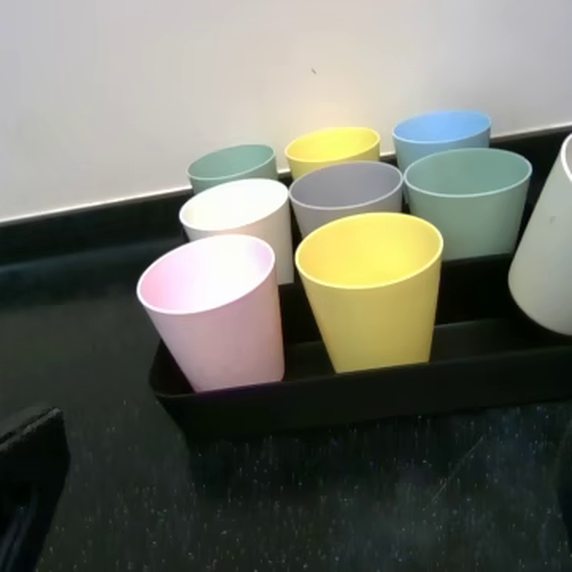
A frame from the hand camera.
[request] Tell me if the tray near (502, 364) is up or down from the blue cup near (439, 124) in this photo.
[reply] down
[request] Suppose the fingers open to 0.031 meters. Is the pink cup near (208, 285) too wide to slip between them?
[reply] Yes.
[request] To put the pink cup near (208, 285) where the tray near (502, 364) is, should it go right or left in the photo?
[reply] right
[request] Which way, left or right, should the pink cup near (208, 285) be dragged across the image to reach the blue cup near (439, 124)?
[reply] right
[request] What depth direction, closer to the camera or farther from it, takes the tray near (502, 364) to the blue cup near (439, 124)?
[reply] farther
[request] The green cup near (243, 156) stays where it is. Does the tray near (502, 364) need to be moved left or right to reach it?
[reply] left
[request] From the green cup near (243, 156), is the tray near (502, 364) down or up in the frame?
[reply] down
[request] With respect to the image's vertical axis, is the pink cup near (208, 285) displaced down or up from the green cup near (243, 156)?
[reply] down
